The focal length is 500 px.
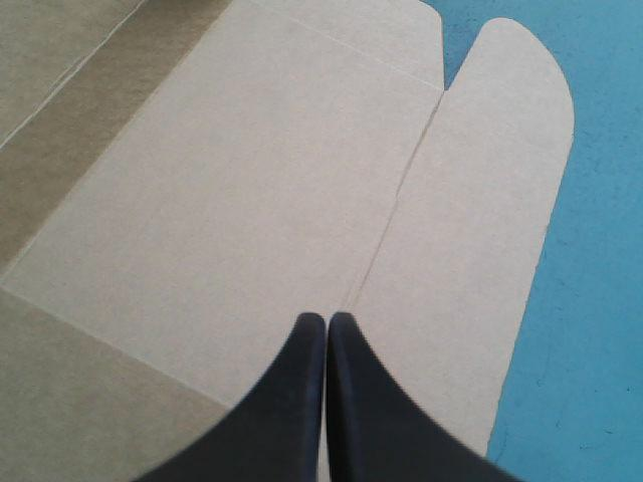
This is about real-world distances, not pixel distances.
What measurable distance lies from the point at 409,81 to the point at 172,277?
0.230 metres

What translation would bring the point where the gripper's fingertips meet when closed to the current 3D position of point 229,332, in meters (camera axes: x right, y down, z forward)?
(-0.052, 0.032, 0.155)

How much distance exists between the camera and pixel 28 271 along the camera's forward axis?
28.1 centimetres

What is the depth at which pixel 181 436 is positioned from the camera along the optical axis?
252mm

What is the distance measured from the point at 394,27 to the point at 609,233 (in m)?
0.227

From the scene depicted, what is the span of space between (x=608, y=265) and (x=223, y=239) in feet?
0.818

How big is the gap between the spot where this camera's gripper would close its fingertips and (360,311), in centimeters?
17.5

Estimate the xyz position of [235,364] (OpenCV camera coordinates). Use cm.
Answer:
(-4.6, 8.0, 27.0)

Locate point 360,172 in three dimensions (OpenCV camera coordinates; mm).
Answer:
(27, -31, 338)

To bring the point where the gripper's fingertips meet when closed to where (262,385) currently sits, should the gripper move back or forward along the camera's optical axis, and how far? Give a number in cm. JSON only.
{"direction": "back", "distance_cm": 3.7}

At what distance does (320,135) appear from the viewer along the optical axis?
34.7 cm

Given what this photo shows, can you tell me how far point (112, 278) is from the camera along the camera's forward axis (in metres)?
0.283

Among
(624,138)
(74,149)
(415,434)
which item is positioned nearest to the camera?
(415,434)

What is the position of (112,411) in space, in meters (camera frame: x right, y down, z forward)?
(-0.105, 0.098, 0.253)

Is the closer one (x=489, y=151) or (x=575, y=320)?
(x=575, y=320)

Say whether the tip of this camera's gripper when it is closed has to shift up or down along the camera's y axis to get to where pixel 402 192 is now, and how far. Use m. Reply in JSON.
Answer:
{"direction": "up", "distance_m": 0.049}

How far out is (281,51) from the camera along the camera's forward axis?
0.379m

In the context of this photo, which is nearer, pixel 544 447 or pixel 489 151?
pixel 544 447

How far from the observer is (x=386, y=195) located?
13.12 inches

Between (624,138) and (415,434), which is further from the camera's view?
(624,138)

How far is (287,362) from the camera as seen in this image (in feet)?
0.306

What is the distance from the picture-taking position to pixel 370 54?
0.391 metres

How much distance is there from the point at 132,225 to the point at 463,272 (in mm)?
207

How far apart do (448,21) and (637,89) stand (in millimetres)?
162

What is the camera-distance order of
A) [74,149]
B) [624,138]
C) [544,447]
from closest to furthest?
1. [544,447]
2. [74,149]
3. [624,138]

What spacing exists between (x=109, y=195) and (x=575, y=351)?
29.7 cm

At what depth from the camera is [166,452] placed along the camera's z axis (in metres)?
0.248
